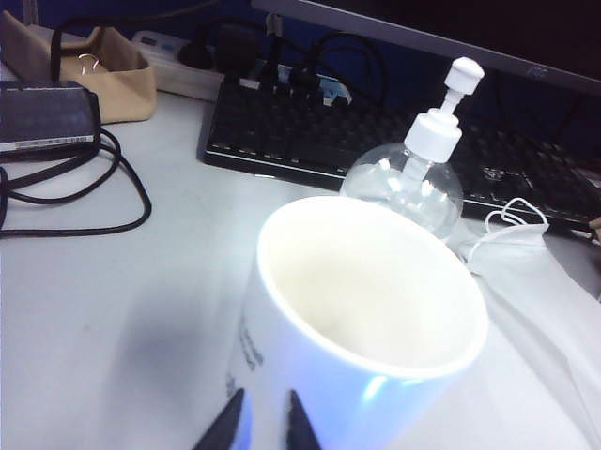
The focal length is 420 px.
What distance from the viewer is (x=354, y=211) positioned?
6.81 inches

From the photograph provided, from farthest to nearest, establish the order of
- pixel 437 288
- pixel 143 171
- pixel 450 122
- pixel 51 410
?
1. pixel 143 171
2. pixel 450 122
3. pixel 51 410
4. pixel 437 288

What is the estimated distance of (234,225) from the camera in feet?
1.100

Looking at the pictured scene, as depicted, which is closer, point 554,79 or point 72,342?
point 72,342

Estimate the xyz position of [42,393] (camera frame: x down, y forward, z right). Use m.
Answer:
(0.079, 0.202, -0.126)

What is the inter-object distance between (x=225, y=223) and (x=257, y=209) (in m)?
0.036

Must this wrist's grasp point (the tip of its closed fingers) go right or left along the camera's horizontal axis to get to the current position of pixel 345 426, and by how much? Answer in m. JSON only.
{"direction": "right", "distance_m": 0.021}

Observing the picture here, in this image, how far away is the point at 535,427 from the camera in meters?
0.267

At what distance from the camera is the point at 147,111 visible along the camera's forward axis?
1.368ft

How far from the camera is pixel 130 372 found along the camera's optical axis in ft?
0.727

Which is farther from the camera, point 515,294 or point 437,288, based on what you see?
point 515,294

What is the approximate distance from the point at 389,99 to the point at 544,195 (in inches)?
9.54

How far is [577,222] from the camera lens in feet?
1.510

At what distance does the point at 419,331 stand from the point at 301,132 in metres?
0.280

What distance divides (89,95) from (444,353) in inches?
12.60

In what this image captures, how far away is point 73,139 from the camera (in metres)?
0.337

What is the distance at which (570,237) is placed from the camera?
0.485 meters

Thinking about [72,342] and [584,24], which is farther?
[584,24]

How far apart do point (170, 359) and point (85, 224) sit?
0.399ft

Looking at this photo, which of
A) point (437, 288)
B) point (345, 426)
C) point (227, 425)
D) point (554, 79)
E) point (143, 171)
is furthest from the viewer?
point (554, 79)

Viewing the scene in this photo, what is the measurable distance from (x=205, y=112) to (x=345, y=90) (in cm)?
18.4

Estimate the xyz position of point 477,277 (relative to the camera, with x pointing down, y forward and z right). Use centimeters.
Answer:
(4.4, 37.3, 14.7)

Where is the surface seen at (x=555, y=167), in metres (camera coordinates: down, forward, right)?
(-0.070, 0.508, 0.293)

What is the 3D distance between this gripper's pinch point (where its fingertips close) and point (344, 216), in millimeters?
92

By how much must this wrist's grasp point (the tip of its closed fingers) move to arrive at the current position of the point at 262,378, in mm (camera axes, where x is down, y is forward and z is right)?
(13, 48, -6)

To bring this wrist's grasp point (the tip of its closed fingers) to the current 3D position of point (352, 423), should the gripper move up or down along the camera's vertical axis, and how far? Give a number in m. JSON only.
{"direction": "down", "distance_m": 0.025}

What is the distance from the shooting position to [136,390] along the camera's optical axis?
21.6 centimetres
